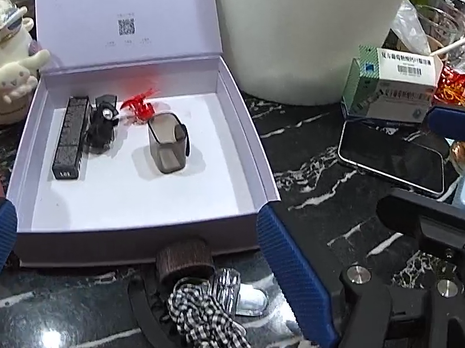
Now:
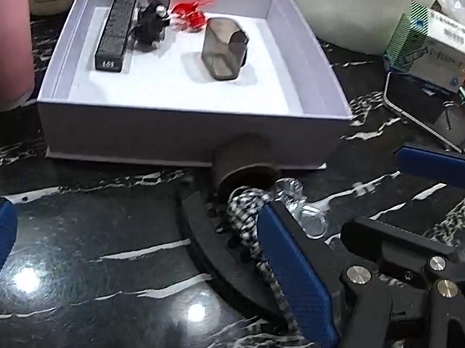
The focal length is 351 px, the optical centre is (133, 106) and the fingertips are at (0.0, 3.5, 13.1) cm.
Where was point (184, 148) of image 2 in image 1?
[133, 250]
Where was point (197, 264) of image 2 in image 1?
out of view
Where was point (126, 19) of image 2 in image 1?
[79, 124]
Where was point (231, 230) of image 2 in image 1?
[171, 321]
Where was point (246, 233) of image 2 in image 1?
[179, 326]
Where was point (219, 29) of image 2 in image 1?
[161, 126]
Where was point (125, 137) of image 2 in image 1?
[77, 250]
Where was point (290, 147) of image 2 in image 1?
[227, 238]
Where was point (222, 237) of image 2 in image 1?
[165, 326]
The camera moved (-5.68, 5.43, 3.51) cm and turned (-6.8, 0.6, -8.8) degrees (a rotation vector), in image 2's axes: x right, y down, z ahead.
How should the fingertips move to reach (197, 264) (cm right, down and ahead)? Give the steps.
In image 1: out of view, so can't triangulate
Estimated depth ≈ 20.4 cm
Right of the camera ≈ 4.0 cm
Down from the camera ≈ 10.0 cm
From the fingertips = (right, down, depth) - fingertips = (4.0, 10.0, 20.4) - (0.0, 3.5, 13.1) = (4.0, 6.5, 7.3) cm
Between the fingers? no
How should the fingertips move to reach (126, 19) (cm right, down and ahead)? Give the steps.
In image 1: (79, 124)
Lens distortion: small
With the camera's turn undone = (79, 124) rotated by (6.8, -0.6, 8.8) degrees = (76, 74)
Disparity in y = 74 - 19 = 55 px
Pixels from centre = 74 - 106 = -32 px
Depth = (focal length * move down - pixels from centre * move ahead) / disparity = (351 * 5.43 - (-32) * 3.51) / 55 = (1905.93 - (-112.32)) / 55 = 2018.25 / 55 = 36.7 cm
Right of the camera ≈ -0.7 cm
Down from the camera ≈ -9.4 cm
From the fingertips = (right, down, depth) - fingertips = (-0.7, -9.4, 36.7) - (0.0, 3.5, 13.1) = (-0.7, -12.9, 23.6) cm
Between the fingers? no
